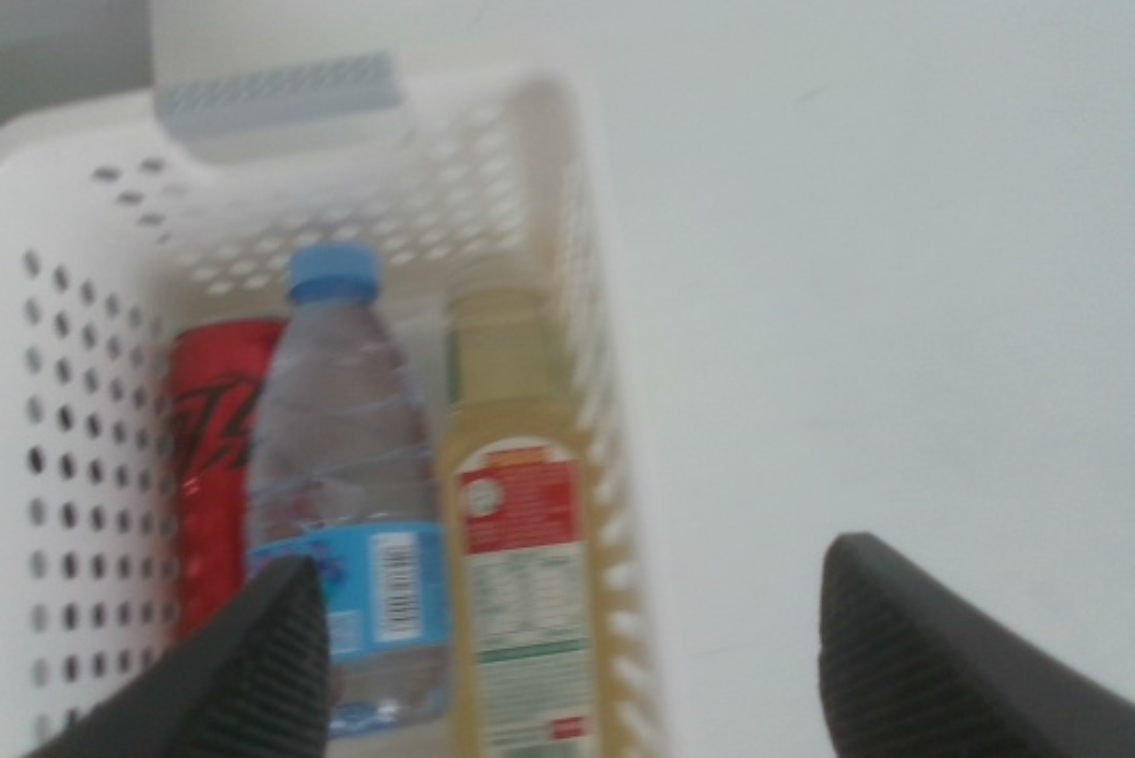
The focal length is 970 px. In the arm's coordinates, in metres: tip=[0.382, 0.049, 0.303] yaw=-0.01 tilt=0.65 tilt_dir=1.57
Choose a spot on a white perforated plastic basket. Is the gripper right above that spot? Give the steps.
White perforated plastic basket: pixel (48, 415)
Going straight down, the gripper lands at: (579, 640)
Gap right in the picture ~ -0.163 m
Gap up in the picture ~ 0.072 m
Picture right, in the arm's axes = (cos(yaw), sin(yaw)) = (cos(-0.01), sin(-0.01)) = (1.000, -0.010)
Picture up, in the arm's axes = (-sin(yaw), cos(yaw)) = (0.010, 1.000)
Move = gap right * picture right + gap up * picture up = -0.163 * (1.000, -0.010) + 0.072 * (0.010, 1.000) = (-0.162, 0.074) m
Target = tip + move = (0.382, 0.049) + (-0.162, 0.074) = (0.220, 0.123) m
Distance to move = sqrt((-0.162)**2 + 0.074**2) = 0.178 m
Lined up (within 0.02 m)? 0.178 >= 0.02, so no
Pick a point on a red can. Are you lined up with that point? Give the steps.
Red can: pixel (215, 424)
Going straight down, the gripper lands at: (579, 640)
Gap right in the picture ~ -0.134 m
Gap up in the picture ~ 0.083 m
Picture right, in the arm's axes = (cos(yaw), sin(yaw)) = (cos(-0.01), sin(-0.01)) = (1.000, -0.010)
Picture up, in the arm's axes = (-sin(yaw), cos(yaw)) = (0.010, 1.000)
Move = gap right * picture right + gap up * picture up = -0.134 * (1.000, -0.010) + 0.083 * (0.010, 1.000) = (-0.133, 0.084) m
Target = tip + move = (0.382, 0.049) + (-0.133, 0.084) = (0.249, 0.133) m
Distance to move = sqrt((-0.133)**2 + 0.084**2) = 0.157 m
Lined up (within 0.02 m)? 0.157 >= 0.02, so no
